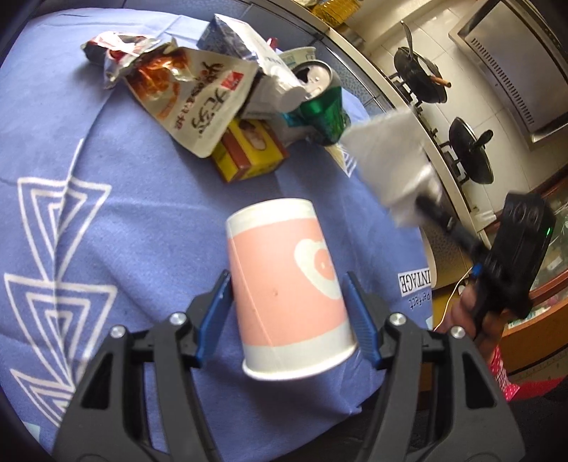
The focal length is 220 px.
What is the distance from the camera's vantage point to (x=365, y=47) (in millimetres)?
917

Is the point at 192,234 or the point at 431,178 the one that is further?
the point at 431,178

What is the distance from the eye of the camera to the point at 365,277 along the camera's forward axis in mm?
231

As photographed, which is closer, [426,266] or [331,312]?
[331,312]

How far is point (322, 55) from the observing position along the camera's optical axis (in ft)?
2.318

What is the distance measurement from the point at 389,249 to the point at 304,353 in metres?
0.254

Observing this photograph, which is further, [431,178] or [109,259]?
[431,178]

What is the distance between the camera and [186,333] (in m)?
0.071

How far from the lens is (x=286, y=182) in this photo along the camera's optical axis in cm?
20.4

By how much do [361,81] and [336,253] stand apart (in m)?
0.761

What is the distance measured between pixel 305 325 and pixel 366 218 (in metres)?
0.220

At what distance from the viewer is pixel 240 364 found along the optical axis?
117mm

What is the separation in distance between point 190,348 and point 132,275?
6.3 cm

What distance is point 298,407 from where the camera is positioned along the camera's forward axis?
0.124 metres

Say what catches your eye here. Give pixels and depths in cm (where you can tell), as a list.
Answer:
- yellow box (249,153): 15.0 cm
- white heart (309,268): 10.1 cm
- tissue (391,171): 17.8 cm
- blue tablecloth (107,220): 9.6 cm
- snack pouch (195,96): 13.0 cm
- foil wrapper (114,53)

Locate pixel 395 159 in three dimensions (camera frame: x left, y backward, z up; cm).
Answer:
(-9.6, -17.2, 5.8)

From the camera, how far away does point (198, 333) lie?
0.072 m

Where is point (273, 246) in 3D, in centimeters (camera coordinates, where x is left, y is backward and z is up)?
(0.6, -10.2, -1.0)
